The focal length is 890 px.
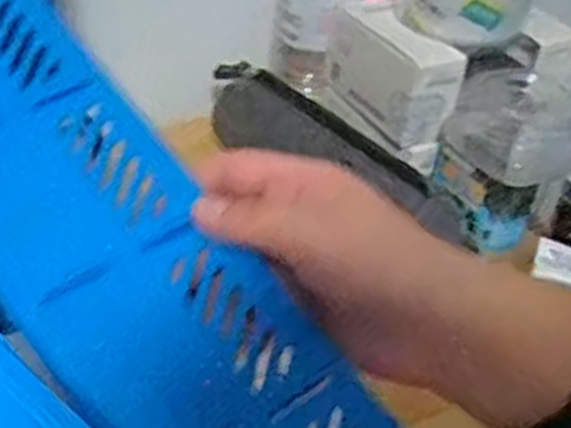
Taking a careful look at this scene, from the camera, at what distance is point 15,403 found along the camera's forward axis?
222 mm

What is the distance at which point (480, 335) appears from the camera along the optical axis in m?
0.32

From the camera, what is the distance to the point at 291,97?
25.86 inches

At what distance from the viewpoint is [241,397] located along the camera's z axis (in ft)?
1.03

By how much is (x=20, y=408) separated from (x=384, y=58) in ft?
1.51

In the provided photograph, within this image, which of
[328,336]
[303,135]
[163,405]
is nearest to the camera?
[163,405]

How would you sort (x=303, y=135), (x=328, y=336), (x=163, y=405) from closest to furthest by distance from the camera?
1. (x=163, y=405)
2. (x=328, y=336)
3. (x=303, y=135)

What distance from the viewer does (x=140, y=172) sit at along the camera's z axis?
0.35m

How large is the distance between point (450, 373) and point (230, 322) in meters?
0.08

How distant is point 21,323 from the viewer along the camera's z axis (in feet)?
0.99

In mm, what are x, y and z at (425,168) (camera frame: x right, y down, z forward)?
(94, -31, 634)

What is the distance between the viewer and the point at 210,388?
0.31m

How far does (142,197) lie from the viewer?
346 millimetres

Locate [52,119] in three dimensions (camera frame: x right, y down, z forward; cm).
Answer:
(-9.5, -3.9, 35.7)

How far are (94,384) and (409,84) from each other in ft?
1.23

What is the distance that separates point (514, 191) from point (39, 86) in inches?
13.35

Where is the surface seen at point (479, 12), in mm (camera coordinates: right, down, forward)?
(123, -129, 612)

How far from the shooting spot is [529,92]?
0.63 meters

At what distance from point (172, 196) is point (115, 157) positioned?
0.03 meters

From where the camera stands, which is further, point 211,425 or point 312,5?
point 312,5

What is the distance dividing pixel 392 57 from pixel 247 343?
0.35 m

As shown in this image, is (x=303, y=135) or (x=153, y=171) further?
(x=303, y=135)

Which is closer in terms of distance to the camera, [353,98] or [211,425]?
[211,425]
